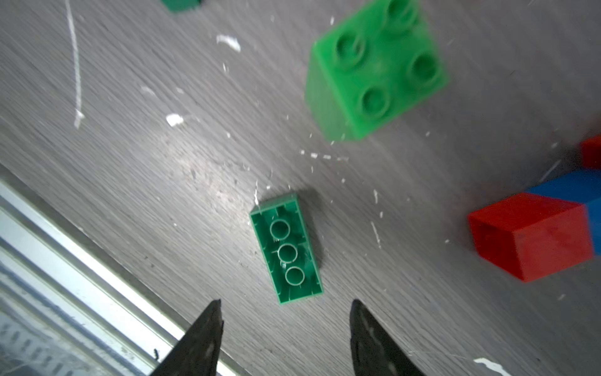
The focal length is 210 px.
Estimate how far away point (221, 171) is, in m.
0.15
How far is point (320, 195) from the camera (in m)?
0.15
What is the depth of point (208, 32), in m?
0.13
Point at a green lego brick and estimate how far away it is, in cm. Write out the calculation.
Location: (276, 218)
Edge pixels: (271, 199), (299, 298)
Size in the image = √((299 − 271)² + (298 − 199)²) = 103 px
Physical size ≈ 6.6 cm
Distance = focal length × physical size / size in the image = 210 × 6.6 / 103 = 13.5 cm
